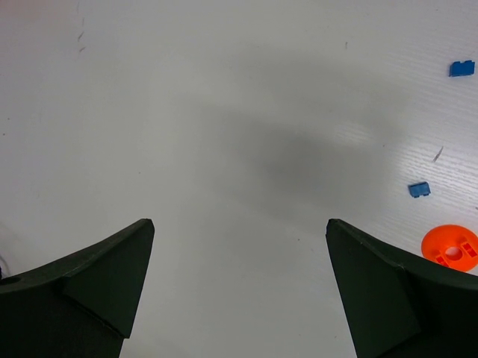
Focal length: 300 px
Input: Scanning the photo from its right edge to its left, does the centre come after or before the orange disc?
Output: after
Input: If y counts upward from the bottom of the image, does max(y of the orange disc, y of the blue lego located at (420,189)) equal the y of the orange disc?
Output: no
